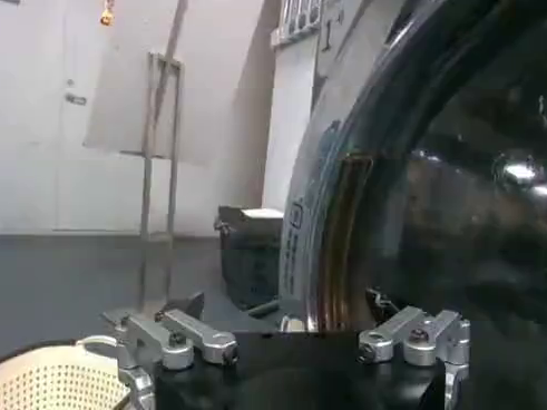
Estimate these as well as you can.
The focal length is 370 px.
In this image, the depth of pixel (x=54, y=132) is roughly 272 centimeters.
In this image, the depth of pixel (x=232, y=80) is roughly 163 centimeters.
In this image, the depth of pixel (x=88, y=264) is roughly 216 centimeters.
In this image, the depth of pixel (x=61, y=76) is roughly 272 centimeters.
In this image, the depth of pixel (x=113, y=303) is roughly 162 centimeters.
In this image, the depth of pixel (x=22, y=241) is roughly 251 centimeters.
